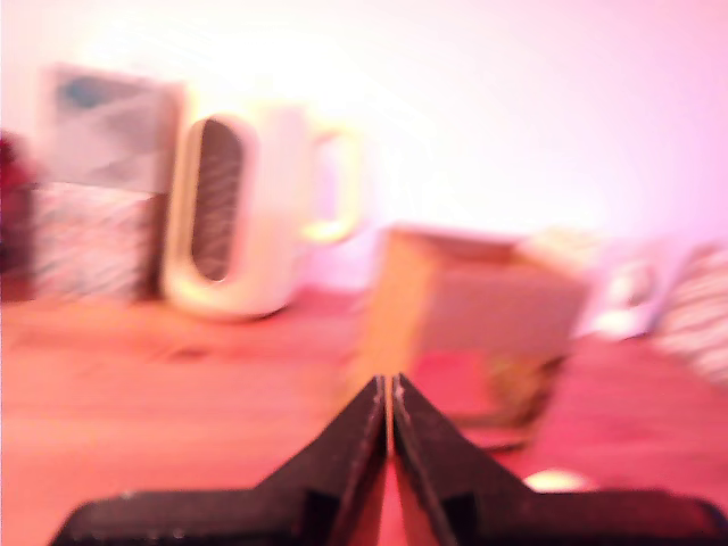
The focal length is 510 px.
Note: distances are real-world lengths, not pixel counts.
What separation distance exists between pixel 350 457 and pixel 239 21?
0.67 m

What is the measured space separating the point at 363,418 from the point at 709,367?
0.87 metres

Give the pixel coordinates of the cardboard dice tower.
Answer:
(478,319)

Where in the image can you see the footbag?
(559, 480)

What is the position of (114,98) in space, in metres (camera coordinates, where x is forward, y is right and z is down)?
(0.526, -0.258, -0.183)

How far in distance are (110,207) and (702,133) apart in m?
0.84

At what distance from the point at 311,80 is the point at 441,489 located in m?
0.67

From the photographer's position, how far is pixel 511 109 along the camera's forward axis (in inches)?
28.82

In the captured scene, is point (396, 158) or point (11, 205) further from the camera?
point (396, 158)

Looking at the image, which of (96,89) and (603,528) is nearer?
(603,528)

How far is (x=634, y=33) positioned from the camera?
724 mm

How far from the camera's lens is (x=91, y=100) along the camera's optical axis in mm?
524

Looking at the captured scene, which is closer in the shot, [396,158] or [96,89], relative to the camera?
[96,89]

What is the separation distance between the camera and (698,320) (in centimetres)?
80.8

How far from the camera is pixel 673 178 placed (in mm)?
807

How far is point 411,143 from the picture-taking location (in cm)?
72.5

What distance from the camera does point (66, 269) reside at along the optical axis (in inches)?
22.27

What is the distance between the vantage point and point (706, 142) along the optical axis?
0.80 metres

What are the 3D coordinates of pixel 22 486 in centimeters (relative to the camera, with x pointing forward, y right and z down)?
(34.8, -23.4, 14.2)
